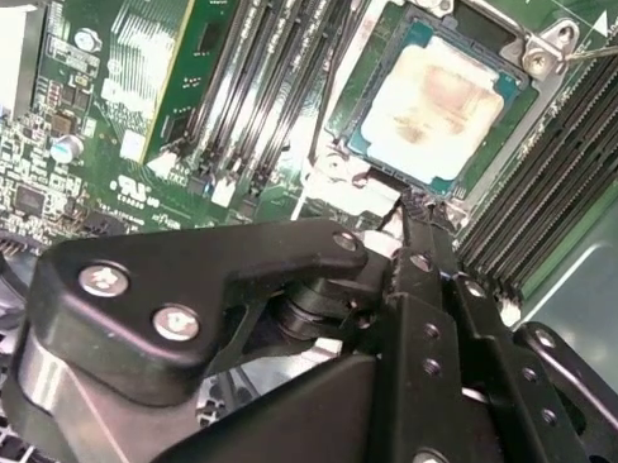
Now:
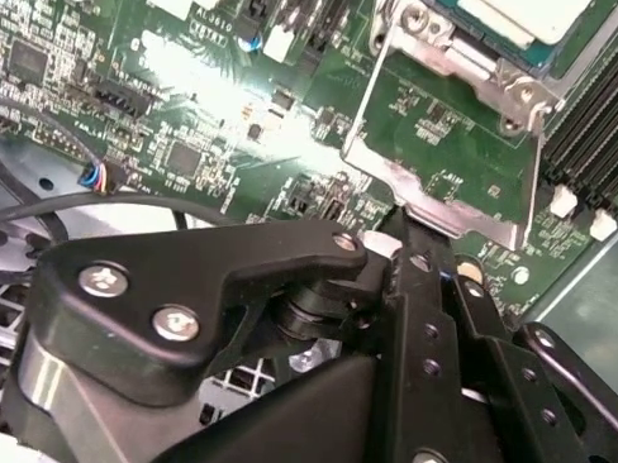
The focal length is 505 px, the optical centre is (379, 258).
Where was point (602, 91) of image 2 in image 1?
[500, 208]
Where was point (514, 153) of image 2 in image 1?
hidden
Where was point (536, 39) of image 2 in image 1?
[436, 177]
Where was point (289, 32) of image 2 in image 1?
[231, 184]
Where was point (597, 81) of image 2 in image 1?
[496, 199]
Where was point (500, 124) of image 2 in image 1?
hidden
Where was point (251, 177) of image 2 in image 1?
hidden
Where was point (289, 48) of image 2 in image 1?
[232, 196]
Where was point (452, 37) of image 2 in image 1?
[367, 176]
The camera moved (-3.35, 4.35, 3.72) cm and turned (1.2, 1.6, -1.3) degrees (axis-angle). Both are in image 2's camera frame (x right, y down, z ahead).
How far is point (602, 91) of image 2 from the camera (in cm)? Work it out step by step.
In image 1: (500, 208)
Lens distortion: small
Without the rotation = (500, 208) rotated by (-1.2, -1.6, 1.3) degrees = (486, 222)
Shift in y = 222 − 91 = 131 px
Pixels from centre = 222 − 258 = -36 px
Depth = (focal length × move down − pixels from centre × move ahead) / shift = (505 × 4.35 − (-36) × 3.72) / 131 = (2196.75 − (-133.92)) / 131 = 2330.67 / 131 = 17.8 cm
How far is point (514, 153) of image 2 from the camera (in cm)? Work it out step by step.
In image 1: hidden, so can't triangulate
Depth ≈ 19.2 cm
